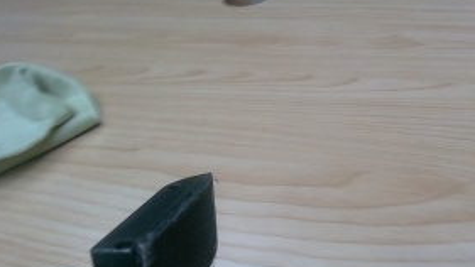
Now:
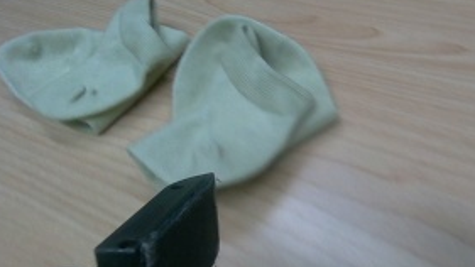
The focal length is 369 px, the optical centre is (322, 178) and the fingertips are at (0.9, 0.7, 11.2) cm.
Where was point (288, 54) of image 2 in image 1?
[63, 87]
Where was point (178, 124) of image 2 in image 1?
out of view
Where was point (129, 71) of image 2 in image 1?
out of view
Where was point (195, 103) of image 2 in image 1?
out of view
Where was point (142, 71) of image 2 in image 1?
out of view
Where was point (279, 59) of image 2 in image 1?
[56, 91]
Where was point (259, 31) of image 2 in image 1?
[37, 73]
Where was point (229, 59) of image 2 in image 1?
[8, 93]
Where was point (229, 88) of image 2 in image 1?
[7, 111]
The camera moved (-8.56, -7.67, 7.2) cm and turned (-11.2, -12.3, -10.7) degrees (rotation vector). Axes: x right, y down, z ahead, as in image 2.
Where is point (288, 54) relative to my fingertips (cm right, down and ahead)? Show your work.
In image 1: (63, 87)
Lens distortion: small
Without the rotation = (63, 87) rotated by (11.2, 12.3, 10.7) degrees = (178, -18)
Shift in x = 178 - 288 = -110 px
Pixels from centre = 178 - 322 = -144 px
Depth = (focal length * move right - pixels from centre * move ahead) / shift = (369 * (-8.56) - (-144) * 7.2) / (-110) = (-3158.64 - (-1036.8)) / (-110) = -2121.84 / (-110) = 19.3 cm
Right of the camera = (x - centre x) * depth / focal length = (288 - 322) * 19.3 / 369 = -1.8 cm
Down from the camera = (y - centre y) * depth / focal length = (54 - 178) * 19.3 / 369 = -6.5 cm
Offset = (right, down, depth) - fingertips = (-1.8, -6.5, 19.3) - (0.9, 0.7, 11.2) = (-2.7, -7.2, 8.1) cm
Is that point where the fingertips would close? no
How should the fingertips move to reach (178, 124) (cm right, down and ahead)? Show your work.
In image 1: out of view, so can't triangulate
Depth ~ 16.8 cm
Right of the camera = (x - centre x) * depth / focal length = (178 - 322) * 16.8 / 369 = -6.6 cm
Down from the camera = (y - centre y) * depth / focal length = (124 - 178) * 16.8 / 369 = -2.5 cm
Offset = (right, down, depth) - fingertips = (-6.6, -2.5, 16.8) - (0.9, 0.7, 11.2) = (-7.5, -3.2, 5.6) cm
Is that point where the fingertips would close? no
